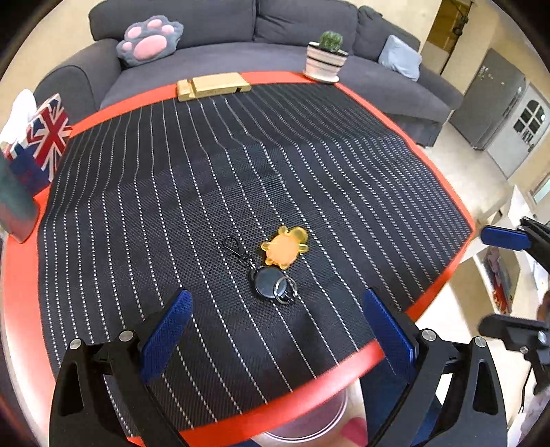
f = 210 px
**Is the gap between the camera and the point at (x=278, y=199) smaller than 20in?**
Yes.

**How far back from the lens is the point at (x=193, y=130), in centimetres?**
Approx. 23.8cm.

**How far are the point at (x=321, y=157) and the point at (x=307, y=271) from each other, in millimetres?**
Approx. 144mm.

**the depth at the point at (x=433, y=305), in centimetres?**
Approx. 67.2cm.

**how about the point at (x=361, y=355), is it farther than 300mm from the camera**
No.

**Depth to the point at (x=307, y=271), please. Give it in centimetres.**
Approx. 17.0cm.

